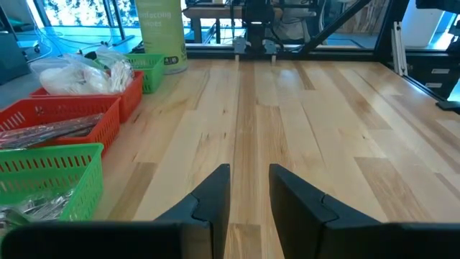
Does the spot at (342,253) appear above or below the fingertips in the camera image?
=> below
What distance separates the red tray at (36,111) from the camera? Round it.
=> 0.35m
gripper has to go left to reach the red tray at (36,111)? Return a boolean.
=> true
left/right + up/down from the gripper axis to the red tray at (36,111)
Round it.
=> left by 0.31m, then down by 0.04m
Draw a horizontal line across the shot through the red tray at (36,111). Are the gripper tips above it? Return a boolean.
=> false
